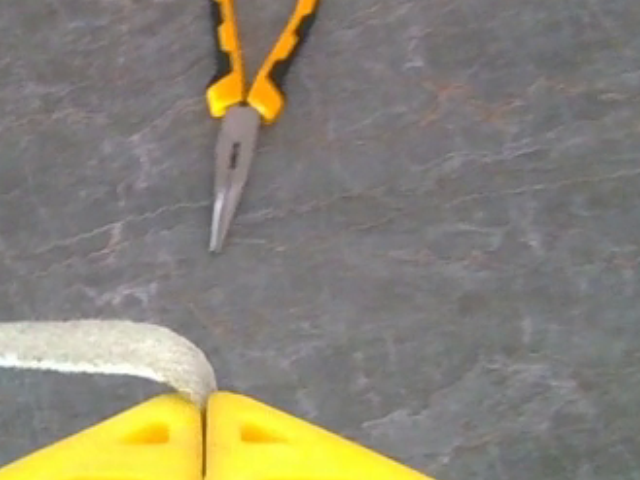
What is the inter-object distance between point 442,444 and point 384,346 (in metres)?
0.047

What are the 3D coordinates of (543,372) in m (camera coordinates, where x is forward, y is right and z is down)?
(0.362, 0.097, 0.057)

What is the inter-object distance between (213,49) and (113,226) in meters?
0.102

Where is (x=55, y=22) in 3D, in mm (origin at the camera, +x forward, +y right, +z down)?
(361, -133, -109)

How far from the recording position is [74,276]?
1.109ft

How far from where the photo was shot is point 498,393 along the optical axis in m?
0.357

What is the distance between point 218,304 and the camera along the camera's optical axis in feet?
1.135

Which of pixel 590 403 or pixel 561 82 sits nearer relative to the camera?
pixel 590 403

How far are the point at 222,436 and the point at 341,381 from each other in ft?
0.885

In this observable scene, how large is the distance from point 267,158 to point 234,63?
0.158ft

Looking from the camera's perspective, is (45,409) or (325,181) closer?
(45,409)

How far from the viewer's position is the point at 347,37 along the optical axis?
383 mm

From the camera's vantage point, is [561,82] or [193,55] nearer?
[193,55]

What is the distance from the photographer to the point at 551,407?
14.15 inches

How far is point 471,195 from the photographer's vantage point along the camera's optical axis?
37.4 cm

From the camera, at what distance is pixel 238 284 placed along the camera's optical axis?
349 mm

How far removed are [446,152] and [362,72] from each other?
0.056 meters

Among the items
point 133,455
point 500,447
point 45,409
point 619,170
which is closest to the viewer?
point 133,455

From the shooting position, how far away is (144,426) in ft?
0.272

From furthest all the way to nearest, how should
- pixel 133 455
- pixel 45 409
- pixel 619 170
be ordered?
pixel 619 170, pixel 45 409, pixel 133 455

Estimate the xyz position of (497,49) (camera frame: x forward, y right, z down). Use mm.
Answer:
(393, 89, -97)

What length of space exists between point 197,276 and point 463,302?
4.78 inches

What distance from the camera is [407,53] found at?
1.265 ft
